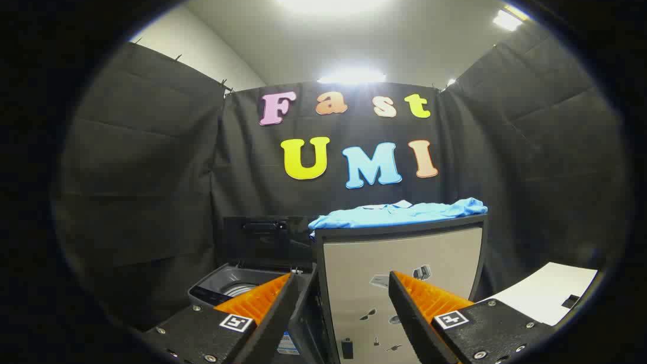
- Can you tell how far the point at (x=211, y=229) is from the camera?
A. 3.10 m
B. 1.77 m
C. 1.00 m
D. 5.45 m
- C
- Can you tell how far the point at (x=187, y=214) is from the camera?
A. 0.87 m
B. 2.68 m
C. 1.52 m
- A
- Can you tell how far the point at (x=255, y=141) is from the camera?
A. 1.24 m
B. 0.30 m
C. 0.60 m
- A
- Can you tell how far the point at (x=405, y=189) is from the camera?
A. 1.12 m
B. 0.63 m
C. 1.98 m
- A
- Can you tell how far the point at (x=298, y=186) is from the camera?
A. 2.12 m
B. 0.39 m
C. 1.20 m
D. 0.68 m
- C
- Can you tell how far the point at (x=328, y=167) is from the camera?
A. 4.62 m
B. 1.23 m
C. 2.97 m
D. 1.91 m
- B
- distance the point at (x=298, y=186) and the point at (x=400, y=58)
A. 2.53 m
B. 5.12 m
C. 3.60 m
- A
